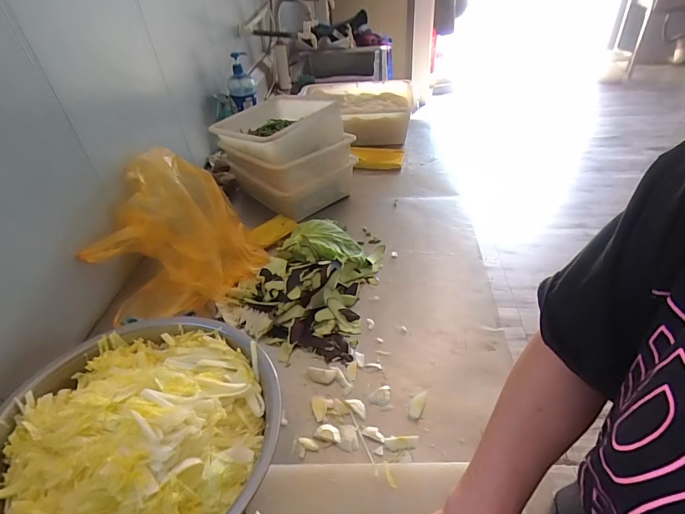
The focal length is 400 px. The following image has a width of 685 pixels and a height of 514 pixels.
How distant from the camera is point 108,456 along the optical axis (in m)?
0.447

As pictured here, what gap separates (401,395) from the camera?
63.1 cm

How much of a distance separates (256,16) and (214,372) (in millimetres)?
1325

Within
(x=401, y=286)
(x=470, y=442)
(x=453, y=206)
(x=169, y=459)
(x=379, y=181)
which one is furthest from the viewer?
(x=379, y=181)

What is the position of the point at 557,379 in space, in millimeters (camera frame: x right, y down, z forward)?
(189, 108, 353)

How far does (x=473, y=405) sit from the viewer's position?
0.616 m

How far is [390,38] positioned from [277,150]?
1.623 metres

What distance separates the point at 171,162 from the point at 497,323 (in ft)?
2.414

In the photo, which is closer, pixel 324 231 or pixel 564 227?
pixel 324 231

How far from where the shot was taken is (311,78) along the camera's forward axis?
1.582 m

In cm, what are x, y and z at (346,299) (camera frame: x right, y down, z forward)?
(0.7, 8.2, 77.6)

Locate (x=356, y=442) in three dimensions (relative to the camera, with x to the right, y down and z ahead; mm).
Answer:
(20, 270, 583)

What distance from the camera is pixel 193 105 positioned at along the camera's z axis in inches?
46.47

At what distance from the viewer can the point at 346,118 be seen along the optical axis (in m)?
1.188

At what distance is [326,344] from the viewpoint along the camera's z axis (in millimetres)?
708

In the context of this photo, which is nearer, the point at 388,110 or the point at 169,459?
the point at 169,459

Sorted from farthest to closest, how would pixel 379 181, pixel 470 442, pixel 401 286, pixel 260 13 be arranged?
pixel 260 13 → pixel 379 181 → pixel 401 286 → pixel 470 442

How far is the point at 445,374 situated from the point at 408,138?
875mm

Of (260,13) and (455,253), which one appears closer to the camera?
(455,253)

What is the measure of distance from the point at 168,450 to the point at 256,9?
1449mm

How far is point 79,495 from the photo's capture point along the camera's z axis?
447mm

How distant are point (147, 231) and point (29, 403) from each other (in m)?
0.353

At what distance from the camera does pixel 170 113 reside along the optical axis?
1097 millimetres
